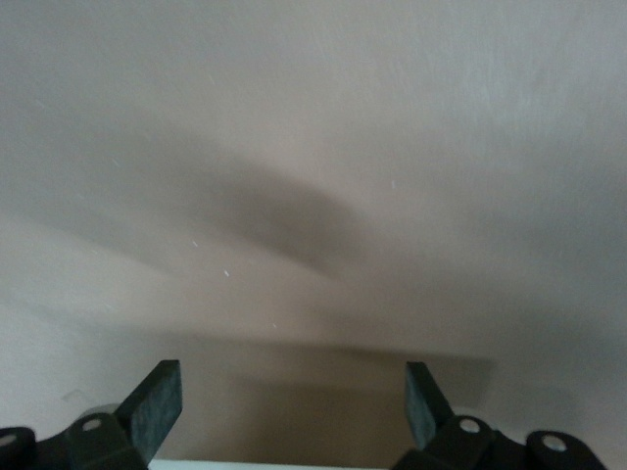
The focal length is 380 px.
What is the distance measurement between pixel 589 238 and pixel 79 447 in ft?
0.79

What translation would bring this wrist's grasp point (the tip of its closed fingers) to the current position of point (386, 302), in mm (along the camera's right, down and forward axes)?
(53, -24, 68)

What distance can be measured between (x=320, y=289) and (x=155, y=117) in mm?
130

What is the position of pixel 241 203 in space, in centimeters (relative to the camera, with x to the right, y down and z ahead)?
(-4.1, -2.0, 20.6)

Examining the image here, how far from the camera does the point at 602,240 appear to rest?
206 mm

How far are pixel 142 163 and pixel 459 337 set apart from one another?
0.21m

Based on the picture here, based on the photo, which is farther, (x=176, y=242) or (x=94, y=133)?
(x=176, y=242)

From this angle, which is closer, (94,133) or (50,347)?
(94,133)

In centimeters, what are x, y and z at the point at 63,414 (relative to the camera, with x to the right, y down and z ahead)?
(-20.0, 13.9, 29.7)

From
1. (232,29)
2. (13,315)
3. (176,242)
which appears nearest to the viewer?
(232,29)

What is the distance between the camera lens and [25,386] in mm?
284

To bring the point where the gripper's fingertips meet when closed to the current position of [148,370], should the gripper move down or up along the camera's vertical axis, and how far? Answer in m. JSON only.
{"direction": "down", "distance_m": 0.032}

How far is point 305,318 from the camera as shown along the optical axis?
0.24 meters

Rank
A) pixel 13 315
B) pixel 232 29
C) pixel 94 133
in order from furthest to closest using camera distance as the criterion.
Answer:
pixel 13 315 > pixel 94 133 > pixel 232 29

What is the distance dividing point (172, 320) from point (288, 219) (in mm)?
108

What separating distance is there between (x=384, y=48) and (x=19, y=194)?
210mm

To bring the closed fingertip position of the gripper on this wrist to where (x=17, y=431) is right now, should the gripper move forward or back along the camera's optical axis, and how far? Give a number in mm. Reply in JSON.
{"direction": "back", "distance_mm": 64}

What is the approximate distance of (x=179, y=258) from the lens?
225 millimetres

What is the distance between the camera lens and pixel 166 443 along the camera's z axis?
1.009ft

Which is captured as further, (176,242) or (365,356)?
(365,356)

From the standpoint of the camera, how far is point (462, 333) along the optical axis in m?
0.24

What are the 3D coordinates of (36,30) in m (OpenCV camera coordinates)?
(-0.127, -0.095, 0.172)

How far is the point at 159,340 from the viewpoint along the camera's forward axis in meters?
0.26

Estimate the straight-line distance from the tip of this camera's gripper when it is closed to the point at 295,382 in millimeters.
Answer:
111

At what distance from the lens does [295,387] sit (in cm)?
27.0

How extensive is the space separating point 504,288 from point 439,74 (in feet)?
0.42

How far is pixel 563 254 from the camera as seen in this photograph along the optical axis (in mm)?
211
